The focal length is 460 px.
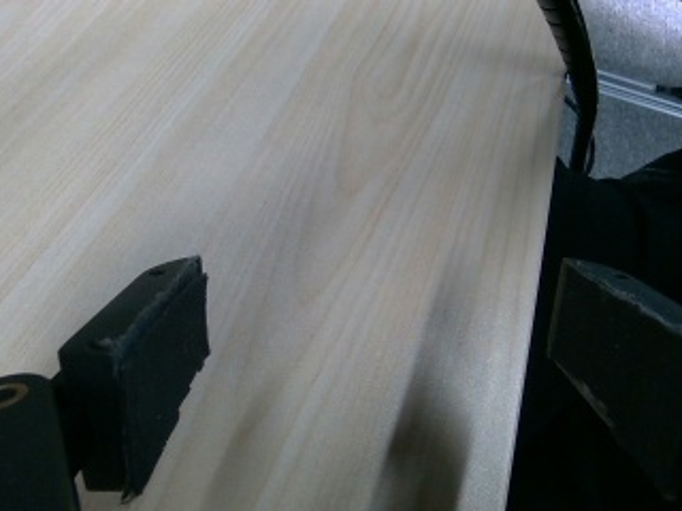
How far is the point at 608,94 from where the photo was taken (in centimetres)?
111.6

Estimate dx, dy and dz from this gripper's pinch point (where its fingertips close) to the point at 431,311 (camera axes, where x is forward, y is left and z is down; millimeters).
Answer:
(27, -18, 11)

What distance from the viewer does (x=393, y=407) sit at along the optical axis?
12.5 centimetres

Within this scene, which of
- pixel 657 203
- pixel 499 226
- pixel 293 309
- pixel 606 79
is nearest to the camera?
pixel 293 309

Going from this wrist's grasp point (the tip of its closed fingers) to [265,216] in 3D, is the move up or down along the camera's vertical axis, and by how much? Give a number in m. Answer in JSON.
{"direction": "up", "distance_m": 0.019}

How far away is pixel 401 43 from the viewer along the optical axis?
7.96 inches

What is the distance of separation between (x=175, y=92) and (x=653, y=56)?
1.432 meters

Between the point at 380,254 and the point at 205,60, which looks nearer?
the point at 380,254

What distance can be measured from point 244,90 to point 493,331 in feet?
0.418

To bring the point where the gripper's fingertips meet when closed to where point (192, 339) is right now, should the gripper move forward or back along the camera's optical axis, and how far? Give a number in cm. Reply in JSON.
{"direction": "back", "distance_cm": 2.5}

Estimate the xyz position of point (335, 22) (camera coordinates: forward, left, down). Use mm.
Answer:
(205, 2, -104)

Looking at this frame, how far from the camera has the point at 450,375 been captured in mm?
131

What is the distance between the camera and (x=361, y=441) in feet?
0.393

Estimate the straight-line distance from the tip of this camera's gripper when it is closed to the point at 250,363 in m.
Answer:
0.044

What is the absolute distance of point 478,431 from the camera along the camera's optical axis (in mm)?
124

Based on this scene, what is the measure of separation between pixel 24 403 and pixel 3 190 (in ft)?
0.385

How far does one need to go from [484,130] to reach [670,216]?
0.158 metres

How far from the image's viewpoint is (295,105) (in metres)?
0.177

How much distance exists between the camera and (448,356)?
0.134 metres

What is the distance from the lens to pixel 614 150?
102.7cm

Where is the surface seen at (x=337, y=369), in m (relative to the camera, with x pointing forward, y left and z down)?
(0.129, 0.001, 0.032)

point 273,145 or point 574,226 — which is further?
point 574,226

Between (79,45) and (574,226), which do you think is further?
(574,226)

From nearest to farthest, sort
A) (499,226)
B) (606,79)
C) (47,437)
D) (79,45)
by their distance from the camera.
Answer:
(47,437)
(499,226)
(79,45)
(606,79)

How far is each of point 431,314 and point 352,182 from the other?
54 millimetres

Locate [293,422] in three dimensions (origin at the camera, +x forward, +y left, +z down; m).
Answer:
(0.121, 0.013, 0.044)

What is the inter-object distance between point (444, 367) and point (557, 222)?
0.506ft
